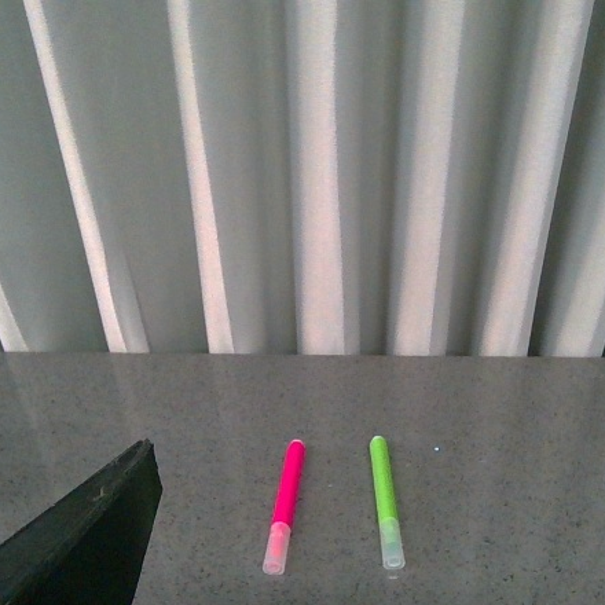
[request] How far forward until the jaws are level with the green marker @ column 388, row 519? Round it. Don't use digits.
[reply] Twenty-two centimetres.
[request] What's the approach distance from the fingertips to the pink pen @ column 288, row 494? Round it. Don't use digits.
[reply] Twenty-four centimetres.
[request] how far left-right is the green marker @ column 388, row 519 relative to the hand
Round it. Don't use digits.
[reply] Four centimetres to the right.
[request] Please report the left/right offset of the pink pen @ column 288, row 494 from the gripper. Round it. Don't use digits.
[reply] Four centimetres to the left.
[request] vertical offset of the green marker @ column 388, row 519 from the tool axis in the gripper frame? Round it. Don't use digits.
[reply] Twenty-six centimetres down.
